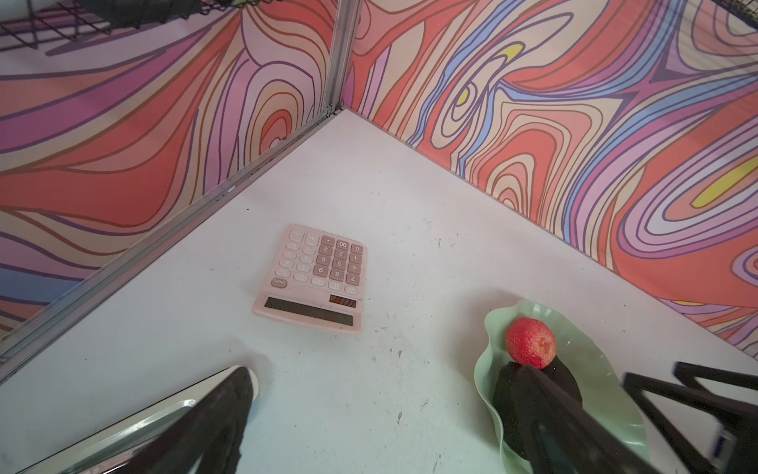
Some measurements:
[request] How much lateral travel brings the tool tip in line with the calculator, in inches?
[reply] left 3.1 inches
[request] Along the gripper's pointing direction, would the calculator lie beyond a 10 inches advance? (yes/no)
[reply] no
